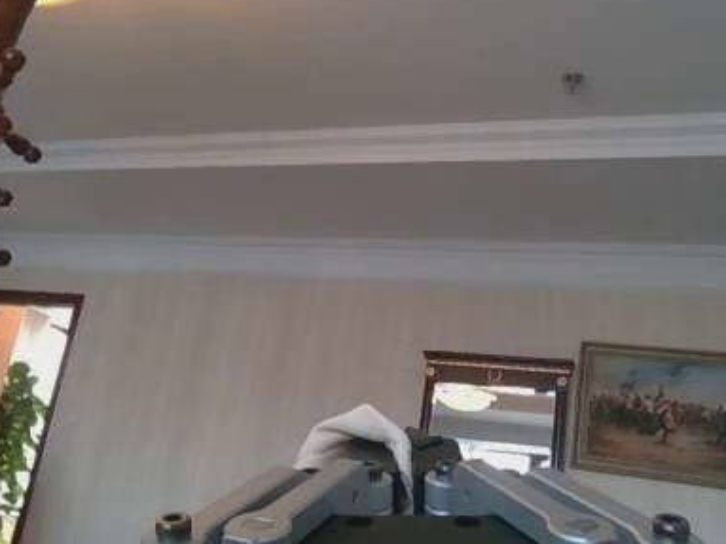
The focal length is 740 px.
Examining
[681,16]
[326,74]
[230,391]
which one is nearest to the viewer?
[681,16]

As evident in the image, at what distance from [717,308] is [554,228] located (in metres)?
0.850

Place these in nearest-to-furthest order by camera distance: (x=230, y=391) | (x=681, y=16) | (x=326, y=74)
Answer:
(x=681, y=16)
(x=326, y=74)
(x=230, y=391)

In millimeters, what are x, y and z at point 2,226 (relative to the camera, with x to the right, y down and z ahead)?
(-2453, -310, 5023)

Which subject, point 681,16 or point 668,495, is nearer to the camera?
point 681,16

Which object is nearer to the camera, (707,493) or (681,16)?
(681,16)

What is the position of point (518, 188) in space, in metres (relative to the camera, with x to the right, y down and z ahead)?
(0.683, -0.367, 3.280)

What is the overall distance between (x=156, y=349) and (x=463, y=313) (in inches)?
75.23

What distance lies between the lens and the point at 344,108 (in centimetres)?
309.0

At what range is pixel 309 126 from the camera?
3.281 meters

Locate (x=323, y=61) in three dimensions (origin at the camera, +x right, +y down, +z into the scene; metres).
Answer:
(-0.149, -0.787, 2.782)

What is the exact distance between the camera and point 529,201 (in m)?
3.395

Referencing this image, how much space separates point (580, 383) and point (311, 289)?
158.7 centimetres

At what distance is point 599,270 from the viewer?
12.366 ft

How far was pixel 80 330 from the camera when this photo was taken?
4.801 m

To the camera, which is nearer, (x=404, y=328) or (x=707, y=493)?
(x=707, y=493)

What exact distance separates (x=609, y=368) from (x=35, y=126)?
3.076 m

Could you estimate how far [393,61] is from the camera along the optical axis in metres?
2.716

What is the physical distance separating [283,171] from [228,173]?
29.1 cm

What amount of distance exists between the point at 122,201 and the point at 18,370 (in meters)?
1.672

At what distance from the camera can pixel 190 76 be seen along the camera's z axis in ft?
9.945

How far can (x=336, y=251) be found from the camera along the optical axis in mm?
4335

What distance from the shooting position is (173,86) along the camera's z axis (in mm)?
3122
